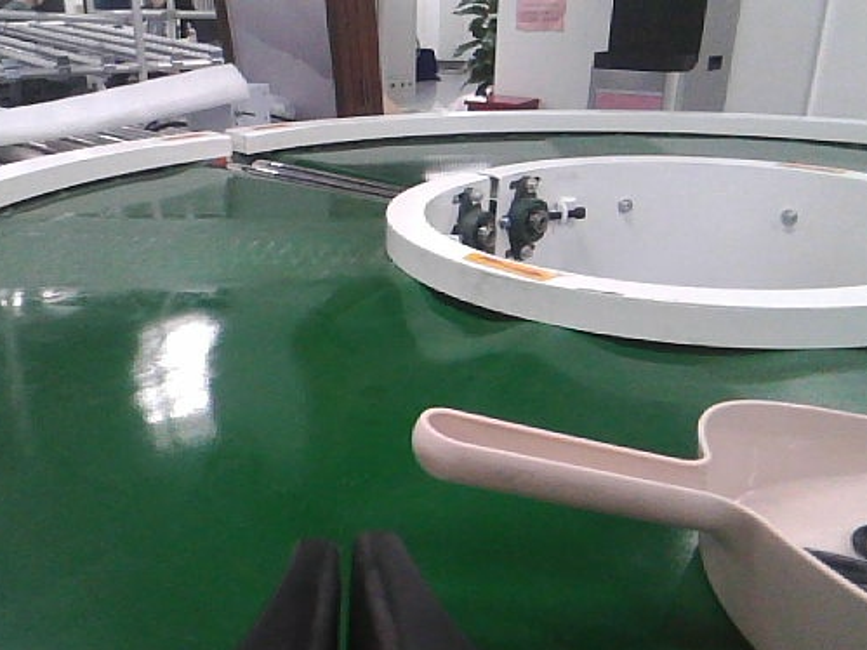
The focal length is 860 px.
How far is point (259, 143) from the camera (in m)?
1.425
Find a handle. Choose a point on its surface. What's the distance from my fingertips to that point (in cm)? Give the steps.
Where the fingertips would meet: at (345, 592), depth ≈ 12.0 cm
Handle: at (475, 451), depth ≈ 30.7 cm
Forward = object depth - fingertip depth = 30.7 - 12.0 = 18.7 cm
Right of the fingertips ≈ 4.7 cm
Down from the fingertips ≈ -0.4 cm
Straight-line distance = √(forward² + right² + down²) = √(18.7² + 4.7² + (-0.4)²) = 19.3 cm
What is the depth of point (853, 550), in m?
0.400
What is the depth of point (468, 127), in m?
1.617
